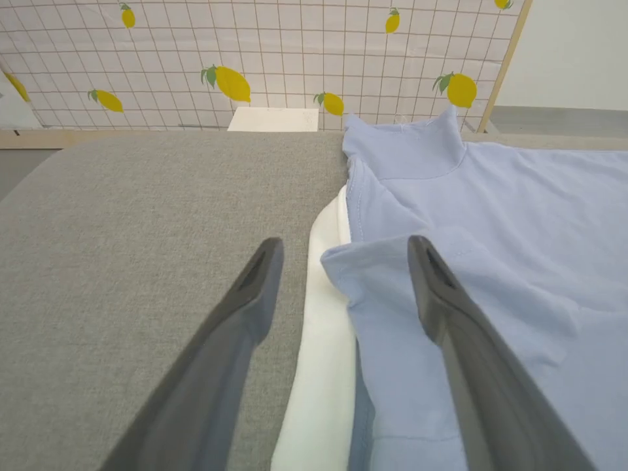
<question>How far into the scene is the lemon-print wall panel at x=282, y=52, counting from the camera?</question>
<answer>71.0 centimetres</answer>
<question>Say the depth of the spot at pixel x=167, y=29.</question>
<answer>68.2 centimetres</answer>
